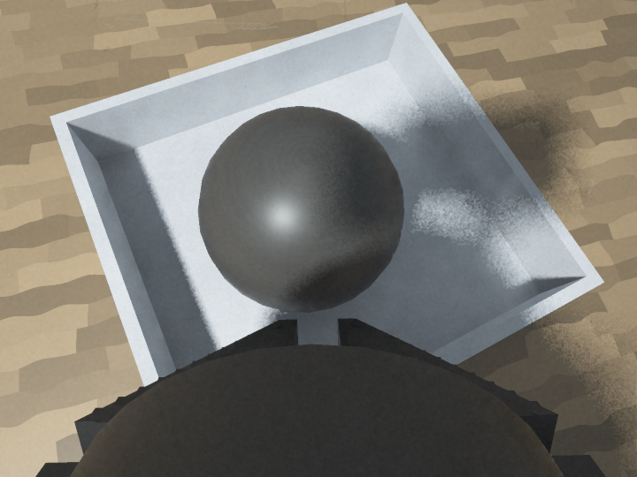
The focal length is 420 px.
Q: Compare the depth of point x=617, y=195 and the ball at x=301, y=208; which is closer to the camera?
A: The ball at x=301, y=208
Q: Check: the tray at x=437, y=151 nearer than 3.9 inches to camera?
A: Nope
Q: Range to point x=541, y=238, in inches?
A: 6.3 inches
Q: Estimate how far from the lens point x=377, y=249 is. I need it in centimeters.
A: 11.8 centimeters
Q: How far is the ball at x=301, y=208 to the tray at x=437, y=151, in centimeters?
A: 10.8 centimeters
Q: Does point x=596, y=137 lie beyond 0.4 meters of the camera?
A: Nope
